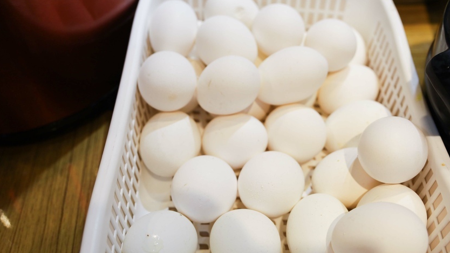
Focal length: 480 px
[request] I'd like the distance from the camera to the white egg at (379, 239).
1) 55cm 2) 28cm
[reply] 2)
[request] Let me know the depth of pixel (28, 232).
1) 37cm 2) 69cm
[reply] 1)
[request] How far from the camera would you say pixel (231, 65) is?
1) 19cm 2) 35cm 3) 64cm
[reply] 2)
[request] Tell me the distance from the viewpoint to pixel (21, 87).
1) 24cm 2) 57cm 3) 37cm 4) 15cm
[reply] 3)
